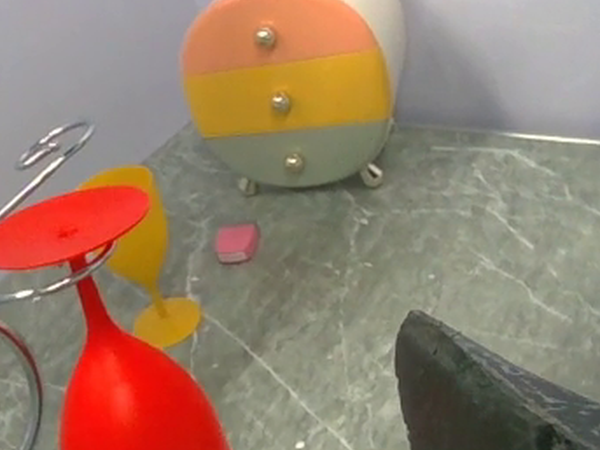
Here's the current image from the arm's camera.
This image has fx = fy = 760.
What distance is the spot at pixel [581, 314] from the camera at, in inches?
26 inches

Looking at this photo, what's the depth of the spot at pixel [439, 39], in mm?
956 millimeters

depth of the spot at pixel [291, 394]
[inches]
26 inches

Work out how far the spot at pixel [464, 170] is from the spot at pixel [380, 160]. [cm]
11 centimeters

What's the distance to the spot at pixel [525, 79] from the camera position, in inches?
37 inches

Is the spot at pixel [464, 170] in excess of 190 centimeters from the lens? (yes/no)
no

